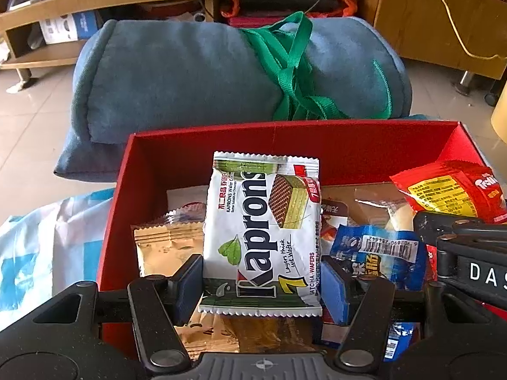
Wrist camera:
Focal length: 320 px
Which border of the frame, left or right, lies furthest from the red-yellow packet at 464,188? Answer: left
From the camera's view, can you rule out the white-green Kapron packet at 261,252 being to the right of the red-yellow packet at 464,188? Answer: yes
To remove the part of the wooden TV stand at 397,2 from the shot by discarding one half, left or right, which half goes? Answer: right
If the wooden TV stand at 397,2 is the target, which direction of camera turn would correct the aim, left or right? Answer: right
